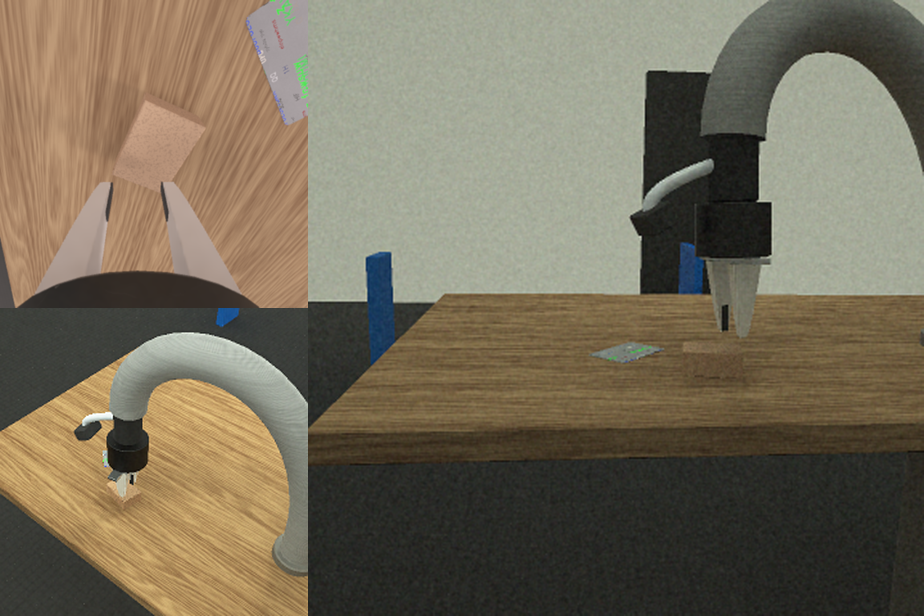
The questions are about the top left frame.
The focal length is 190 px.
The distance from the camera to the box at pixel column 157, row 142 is 0.139 meters.
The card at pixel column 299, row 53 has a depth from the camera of 0.139 meters.
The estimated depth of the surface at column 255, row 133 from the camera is 0.167 meters.
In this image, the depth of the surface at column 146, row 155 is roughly 0.143 meters.
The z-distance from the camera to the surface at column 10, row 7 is 0.119 meters.
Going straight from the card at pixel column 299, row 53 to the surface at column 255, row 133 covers 0.059 meters.
